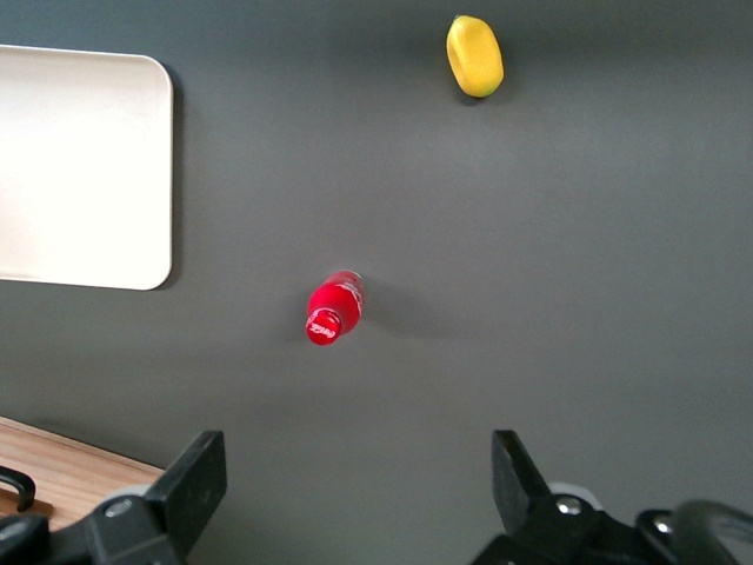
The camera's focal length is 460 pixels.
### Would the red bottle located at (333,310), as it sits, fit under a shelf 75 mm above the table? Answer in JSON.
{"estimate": false}

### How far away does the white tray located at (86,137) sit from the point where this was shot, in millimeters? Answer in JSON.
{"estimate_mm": 514}

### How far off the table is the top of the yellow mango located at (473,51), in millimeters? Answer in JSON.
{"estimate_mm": 47}

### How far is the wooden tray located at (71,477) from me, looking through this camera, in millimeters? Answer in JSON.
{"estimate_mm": 503}

